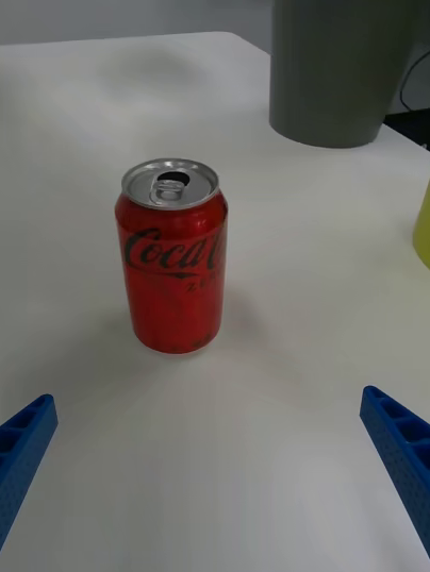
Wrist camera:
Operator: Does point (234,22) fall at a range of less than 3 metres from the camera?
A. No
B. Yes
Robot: B
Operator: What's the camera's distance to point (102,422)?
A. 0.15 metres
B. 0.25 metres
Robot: B
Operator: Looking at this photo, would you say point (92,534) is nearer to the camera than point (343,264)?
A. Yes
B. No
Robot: A
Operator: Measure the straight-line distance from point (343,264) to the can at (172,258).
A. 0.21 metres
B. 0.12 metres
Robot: A
